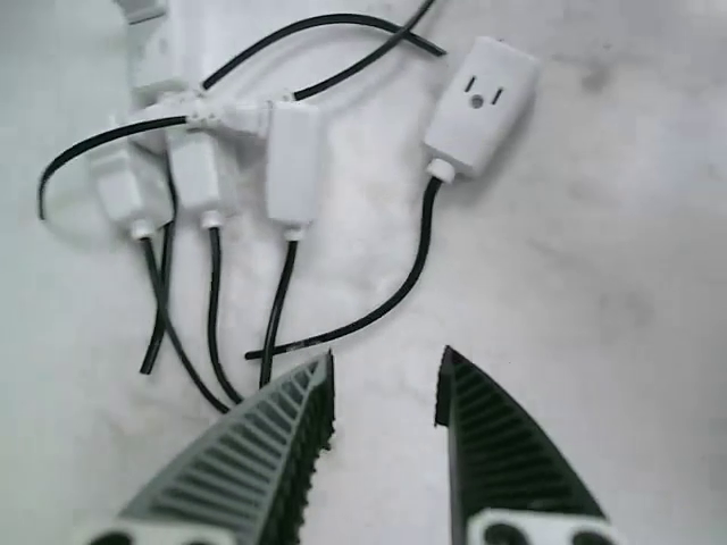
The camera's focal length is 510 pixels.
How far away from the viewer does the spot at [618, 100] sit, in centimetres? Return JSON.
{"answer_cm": 20.6}
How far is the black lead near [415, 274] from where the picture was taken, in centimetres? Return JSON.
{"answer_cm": 21.8}
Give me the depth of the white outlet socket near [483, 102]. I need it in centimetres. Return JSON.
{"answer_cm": 20.1}
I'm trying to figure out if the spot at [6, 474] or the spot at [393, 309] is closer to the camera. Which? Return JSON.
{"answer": "spot at [393, 309]"}
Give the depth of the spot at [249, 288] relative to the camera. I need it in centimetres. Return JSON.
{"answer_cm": 24.3}
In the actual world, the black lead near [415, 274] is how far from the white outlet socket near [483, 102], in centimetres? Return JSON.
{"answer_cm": 7.4}
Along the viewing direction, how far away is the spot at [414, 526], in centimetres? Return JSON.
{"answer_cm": 21.6}
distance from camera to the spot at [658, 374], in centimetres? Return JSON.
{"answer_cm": 19.5}
